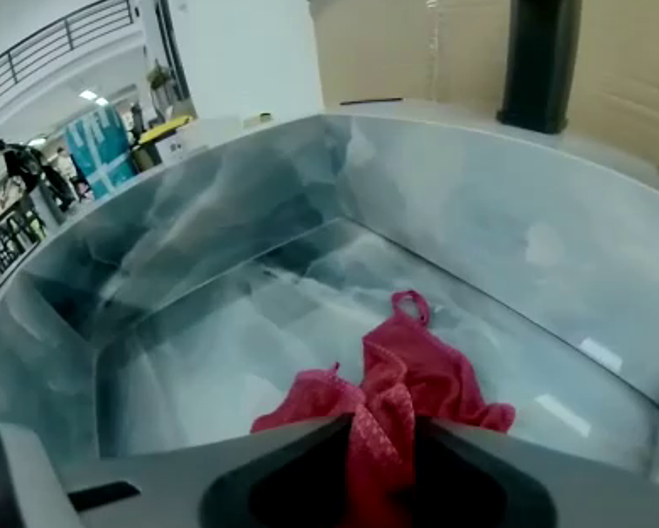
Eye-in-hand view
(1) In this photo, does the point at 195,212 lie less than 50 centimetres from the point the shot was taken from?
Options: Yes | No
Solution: Yes
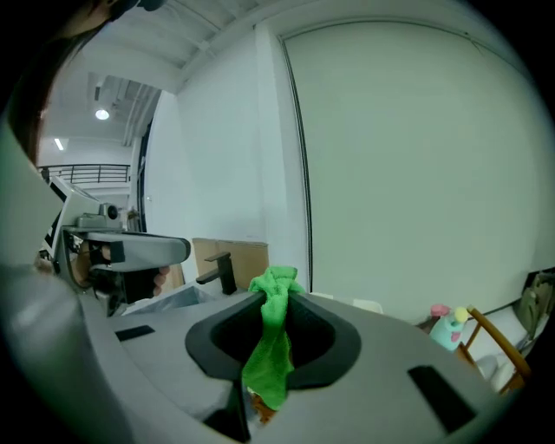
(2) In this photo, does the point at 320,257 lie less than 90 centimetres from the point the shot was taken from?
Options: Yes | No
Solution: Yes
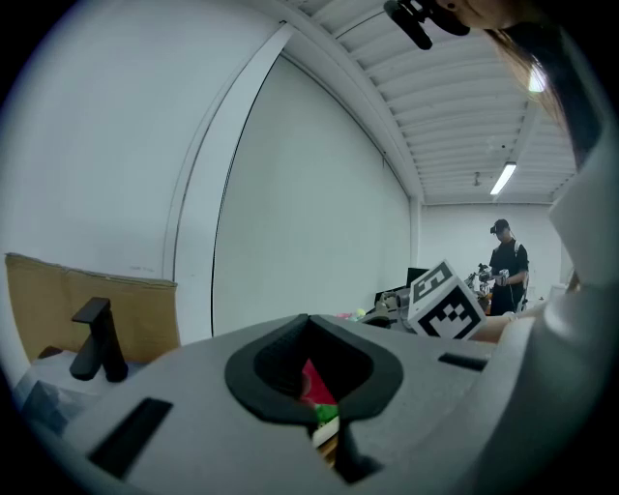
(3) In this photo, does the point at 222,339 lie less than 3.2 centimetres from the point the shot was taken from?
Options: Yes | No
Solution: No
